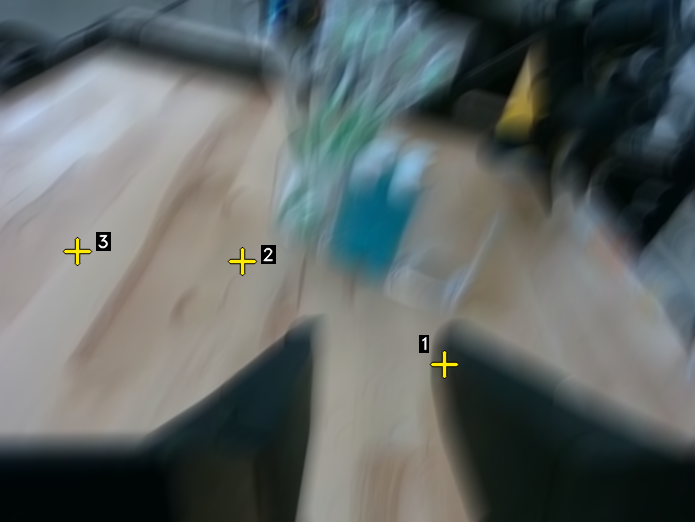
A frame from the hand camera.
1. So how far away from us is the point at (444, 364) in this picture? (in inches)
From the look of it, the point at (444, 364) is 3.9 in from the camera.
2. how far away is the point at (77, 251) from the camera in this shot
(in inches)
The point at (77, 251) is at a depth of 13.4 in.
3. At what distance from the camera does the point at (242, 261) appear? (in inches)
The range from the camera to the point at (242, 261) is 14.6 in.
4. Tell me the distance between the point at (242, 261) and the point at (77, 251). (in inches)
As the crow flies, the point at (242, 261) to the point at (77, 251) is 4.7 in.
